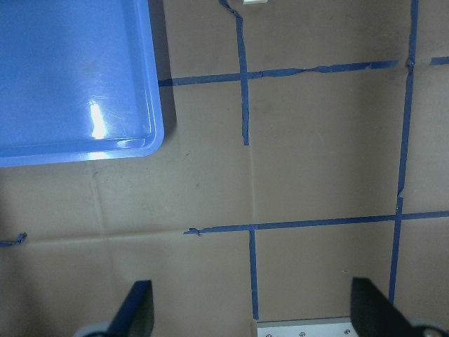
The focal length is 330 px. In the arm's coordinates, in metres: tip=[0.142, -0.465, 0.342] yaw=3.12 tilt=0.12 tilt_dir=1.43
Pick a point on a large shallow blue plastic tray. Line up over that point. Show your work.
Large shallow blue plastic tray: pixel (80, 90)
Going straight down, the gripper lands at: (236, 155)
Gap right in the picture ≈ -0.226 m
Gap up in the picture ≈ 0.102 m
Picture right, in the arm's axes = (cos(yaw), sin(yaw)) = (cos(3.12), sin(3.12)) = (-1.000, 0.022)
Picture up, in the arm's axes = (-sin(yaw), cos(yaw)) = (-0.022, -1.000)
Move = gap right × picture right + gap up × picture up = -0.226 × (-1.000, 0.022) + 0.102 × (-0.022, -1.000) = (0.224, -0.107) m
Goal = tip + move = (0.142, -0.465) + (0.224, -0.107) = (0.366, -0.572) m
Length of the move = √(0.224² + (-0.107)²) = 0.248 m
Already lined up (within 0.02 m)? 0.248 ≥ 0.02, so no
